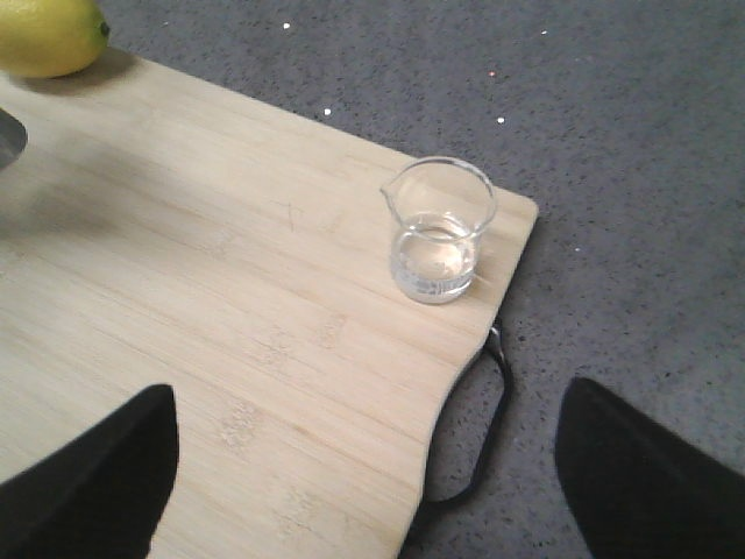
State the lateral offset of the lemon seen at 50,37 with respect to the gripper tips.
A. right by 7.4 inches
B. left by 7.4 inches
B
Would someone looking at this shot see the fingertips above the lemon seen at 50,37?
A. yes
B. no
B
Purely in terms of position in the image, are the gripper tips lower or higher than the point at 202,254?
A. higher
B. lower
B
